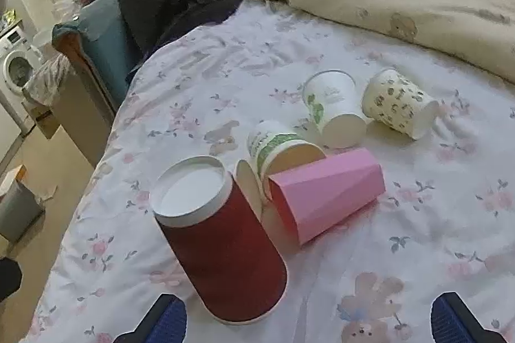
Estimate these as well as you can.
Operator: If the arm swaps the places of the red cup at pixel [229, 260] and the pink cup at pixel [314, 196], which way does the pink cup at pixel [314, 196] travel in the image, left or right?
Robot: Left
Operator: From the camera's view, which side of the red cup at pixel [229, 260] should you push, right or left, to slide it toward the pink cup at pixel [314, 196]?
Robot: Left
Operator: If the photo were rotated 90 degrees clockwise, which would be further left: the pink cup at pixel [314, 196] or the red cup at pixel [229, 260]?
Robot: The red cup
